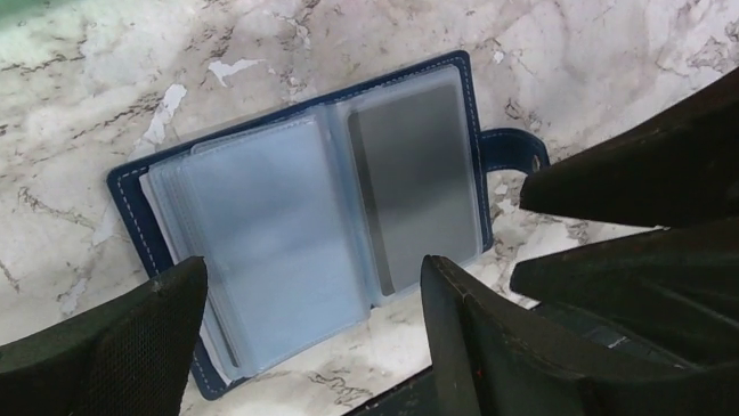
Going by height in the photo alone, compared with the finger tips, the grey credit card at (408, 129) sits higher.
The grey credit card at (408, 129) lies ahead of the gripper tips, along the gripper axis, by 3 inches.
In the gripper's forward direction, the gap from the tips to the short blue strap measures 3 inches.
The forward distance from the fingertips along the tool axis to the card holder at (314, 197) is 2 inches.
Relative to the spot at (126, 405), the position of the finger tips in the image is higher.
